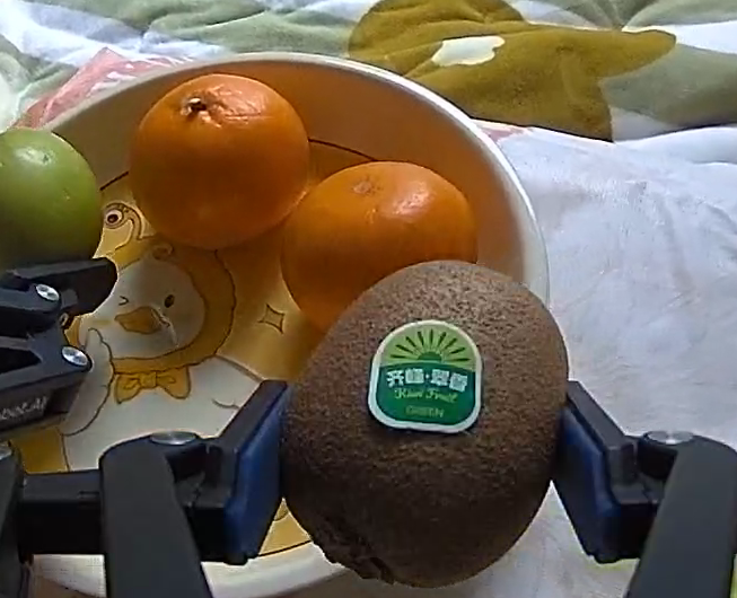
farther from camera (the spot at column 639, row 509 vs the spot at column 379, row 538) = spot at column 379, row 538
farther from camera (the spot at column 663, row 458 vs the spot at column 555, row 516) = spot at column 555, row 516
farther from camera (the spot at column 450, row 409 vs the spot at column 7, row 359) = spot at column 7, row 359
